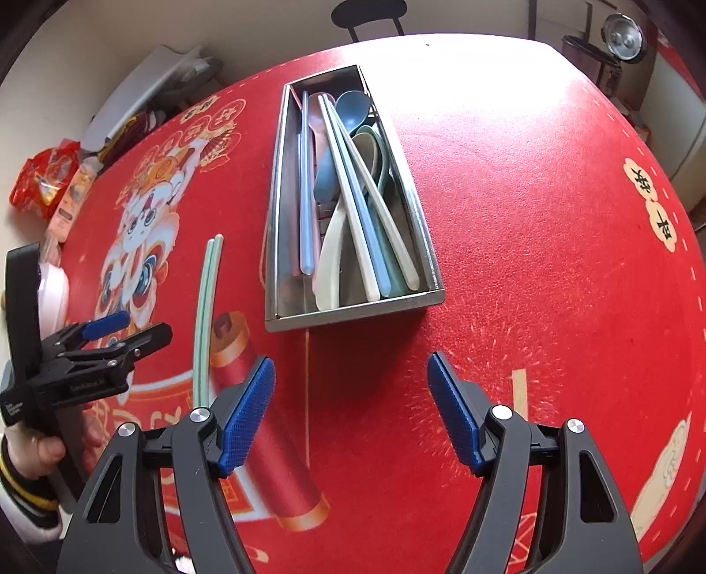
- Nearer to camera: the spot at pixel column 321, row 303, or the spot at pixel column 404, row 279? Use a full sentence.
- Out of the spot at pixel column 321, row 303 and the spot at pixel column 404, row 279, closest to the camera is the spot at pixel column 404, row 279.
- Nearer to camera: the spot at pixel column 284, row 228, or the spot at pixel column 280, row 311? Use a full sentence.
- Out of the spot at pixel column 284, row 228 and the spot at pixel column 280, row 311, closest to the camera is the spot at pixel column 280, row 311.
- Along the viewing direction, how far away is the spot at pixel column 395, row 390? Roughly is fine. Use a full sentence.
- The camera sees the spot at pixel column 395, row 390 at a depth of 6in.
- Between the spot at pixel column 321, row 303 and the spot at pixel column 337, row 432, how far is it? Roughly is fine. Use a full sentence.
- In the real scene, the spot at pixel column 337, row 432 and the spot at pixel column 321, row 303 are separated by 3in, point to point.
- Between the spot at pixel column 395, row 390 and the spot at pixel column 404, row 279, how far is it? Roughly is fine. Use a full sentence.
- The spot at pixel column 404, row 279 and the spot at pixel column 395, row 390 are 3in apart.
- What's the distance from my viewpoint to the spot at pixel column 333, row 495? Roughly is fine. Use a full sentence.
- Relative to the camera, the spot at pixel column 333, row 495 sits at a depth of 6in.
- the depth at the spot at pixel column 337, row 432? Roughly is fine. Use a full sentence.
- Along the camera's viewing axis, the spot at pixel column 337, row 432 is 6in out.
